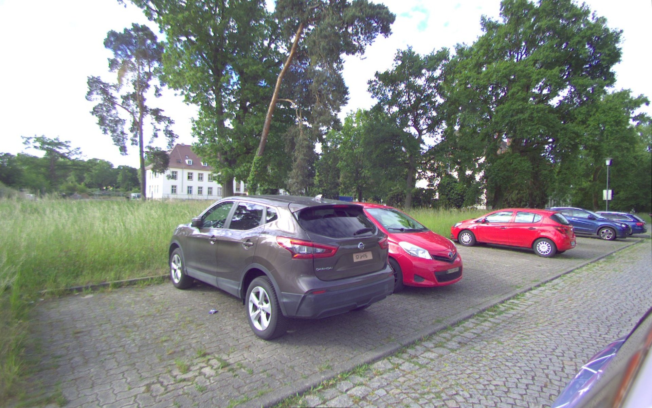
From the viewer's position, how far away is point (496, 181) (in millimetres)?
36977

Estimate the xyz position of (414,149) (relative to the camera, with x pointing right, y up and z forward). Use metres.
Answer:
(8.60, 4.54, 31.25)

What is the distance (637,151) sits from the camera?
2242 inches

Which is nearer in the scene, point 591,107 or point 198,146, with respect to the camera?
point 198,146

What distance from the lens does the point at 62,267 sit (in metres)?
5.60

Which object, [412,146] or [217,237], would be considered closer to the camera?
[217,237]

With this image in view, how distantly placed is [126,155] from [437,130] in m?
38.1

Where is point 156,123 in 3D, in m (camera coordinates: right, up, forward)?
(-21.11, 9.34, 42.96)

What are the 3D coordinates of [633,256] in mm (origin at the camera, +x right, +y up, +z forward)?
(10162, -1757, 10982)

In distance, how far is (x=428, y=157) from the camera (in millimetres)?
39453

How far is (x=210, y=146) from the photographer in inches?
1171

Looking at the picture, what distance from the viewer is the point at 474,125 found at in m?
42.7

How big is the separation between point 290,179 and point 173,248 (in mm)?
21352

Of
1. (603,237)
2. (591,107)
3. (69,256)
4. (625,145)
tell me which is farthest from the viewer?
(625,145)

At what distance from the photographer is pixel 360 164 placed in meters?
58.5

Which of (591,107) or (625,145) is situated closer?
(591,107)

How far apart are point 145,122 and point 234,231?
43.3m

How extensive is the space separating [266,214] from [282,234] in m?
0.46

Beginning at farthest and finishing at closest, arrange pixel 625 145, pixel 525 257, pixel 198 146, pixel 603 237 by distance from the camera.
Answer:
pixel 625 145 > pixel 198 146 > pixel 603 237 > pixel 525 257

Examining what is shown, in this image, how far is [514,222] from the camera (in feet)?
37.3

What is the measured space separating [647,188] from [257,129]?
257 ft

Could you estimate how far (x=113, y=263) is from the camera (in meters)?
6.31

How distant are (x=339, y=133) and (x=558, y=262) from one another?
49.2m
